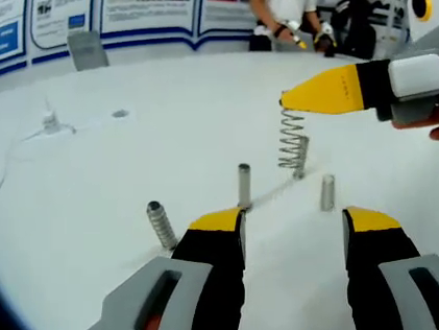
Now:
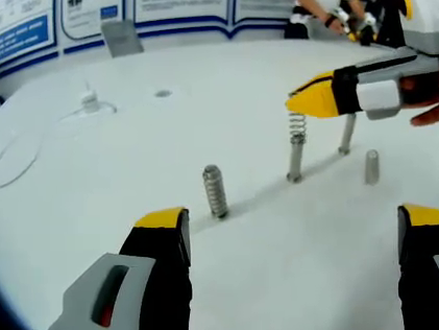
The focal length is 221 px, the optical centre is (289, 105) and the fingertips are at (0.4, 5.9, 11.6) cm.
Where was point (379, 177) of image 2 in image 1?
[336, 203]
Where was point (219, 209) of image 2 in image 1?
[168, 242]
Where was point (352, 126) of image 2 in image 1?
[305, 151]
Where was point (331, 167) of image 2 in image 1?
[284, 193]
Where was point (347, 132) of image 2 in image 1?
[302, 156]
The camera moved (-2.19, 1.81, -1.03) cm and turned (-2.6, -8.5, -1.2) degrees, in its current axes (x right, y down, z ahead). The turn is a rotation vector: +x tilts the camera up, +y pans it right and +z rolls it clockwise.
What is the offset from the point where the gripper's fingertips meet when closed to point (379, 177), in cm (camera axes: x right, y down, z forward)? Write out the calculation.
Match in image 1: (336, 203)
Lens distortion: too large to triangulate
Depth ≈ 24.8 cm
Right of the camera ≈ 11.2 cm
Down from the camera ≈ 8.8 cm
From the fingertips = (right, down, depth) − fingertips = (11.2, 8.8, 24.8) − (0.4, 5.9, 11.6) = (10.8, 2.9, 13.2) cm
Between the fingers? no
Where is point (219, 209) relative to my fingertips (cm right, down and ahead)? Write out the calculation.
Match in image 1: (168, 242)
Lens distortion: too large to triangulate
Depth ≈ 17.4 cm
Right of the camera ≈ -6.2 cm
Down from the camera ≈ 9.2 cm
From the fingertips = (right, down, depth) − fingertips = (-6.2, 9.2, 17.4) − (0.4, 5.9, 11.6) = (-6.6, 3.3, 5.8) cm
Between the fingers? no
